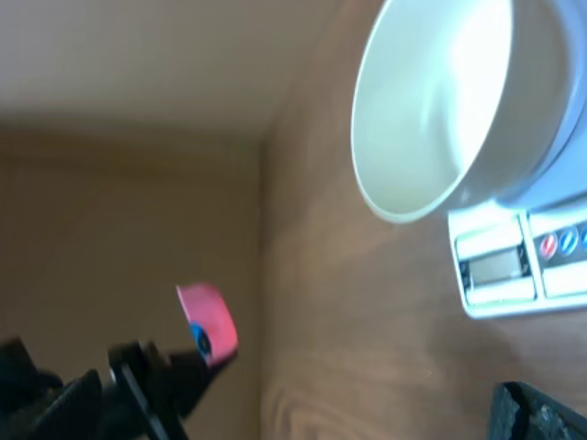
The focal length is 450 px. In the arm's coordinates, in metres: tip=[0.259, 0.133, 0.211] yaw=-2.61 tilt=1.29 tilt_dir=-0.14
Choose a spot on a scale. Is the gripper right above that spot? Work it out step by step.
Scale: pixel (561, 247)
Spot straight below the gripper: right of the picture
Gap right in the picture ≈ -0.102 m
Gap up in the picture ≈ 0.066 m
Picture right, in the arm's axes = (cos(yaw), sin(yaw)) = (cos(-2.61), sin(-2.61)) = (-0.862, -0.507)
Picture up, in the arm's axes = (-sin(yaw), cos(yaw)) = (0.507, -0.862)
Move = gap right × picture right + gap up × picture up = -0.102 × (-0.862, -0.507) + 0.066 × (0.507, -0.862) = (0.121, -0.005) m
Target = tip + move = (0.259, 0.133) + (0.121, -0.005) = (0.380, 0.128) m
Distance to move = √(0.121² + (-0.005)²) = 0.121 m
Lined up (within 0.02 m)? 0.121 ≥ 0.02, so no
